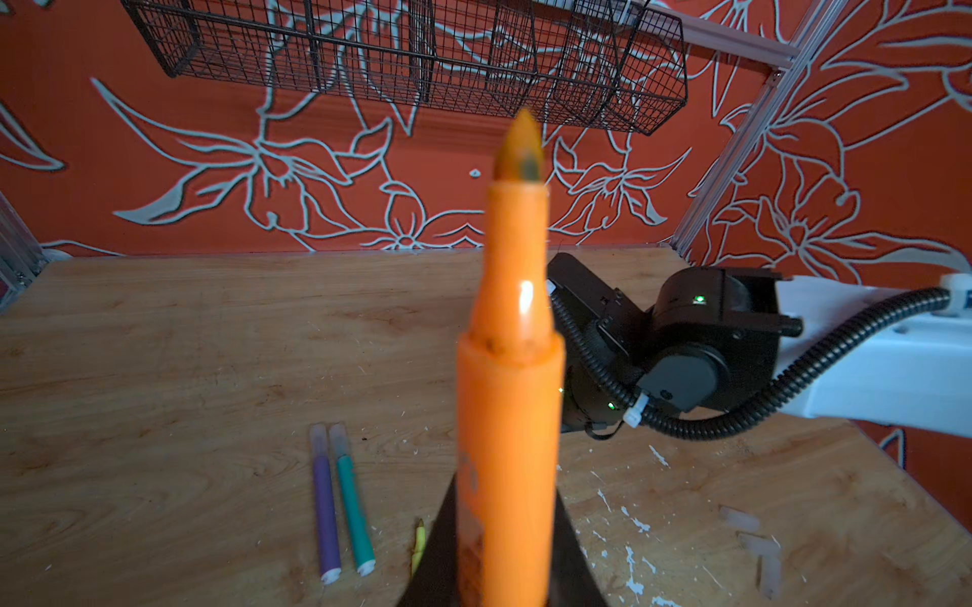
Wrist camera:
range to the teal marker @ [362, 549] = 30 centimeters
